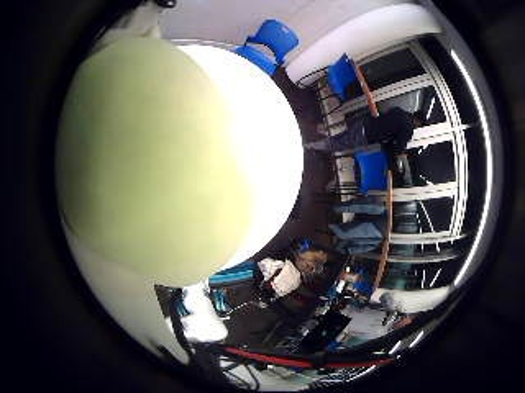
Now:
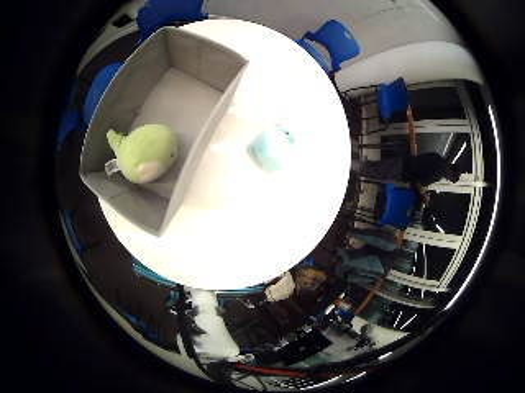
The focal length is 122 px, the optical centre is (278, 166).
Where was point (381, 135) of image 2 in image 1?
[346, 112]
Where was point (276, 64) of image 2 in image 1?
[212, 73]
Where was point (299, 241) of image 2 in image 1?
[267, 212]
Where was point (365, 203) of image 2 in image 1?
[345, 178]
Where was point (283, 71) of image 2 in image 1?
[218, 77]
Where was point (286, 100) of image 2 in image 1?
[223, 98]
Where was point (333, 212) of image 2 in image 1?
[295, 181]
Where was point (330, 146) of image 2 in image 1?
[273, 125]
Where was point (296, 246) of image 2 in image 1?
[265, 217]
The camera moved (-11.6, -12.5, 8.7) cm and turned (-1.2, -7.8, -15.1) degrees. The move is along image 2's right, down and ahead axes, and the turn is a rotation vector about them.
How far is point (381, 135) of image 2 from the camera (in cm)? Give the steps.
In image 1: (346, 112)
Lens distortion: too large to triangulate
Depth by eye ≈ 206.3 cm
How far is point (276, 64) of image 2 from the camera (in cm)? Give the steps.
In image 1: (212, 73)
Lens distortion: too large to triangulate
Depth by eye ≈ 37.1 cm
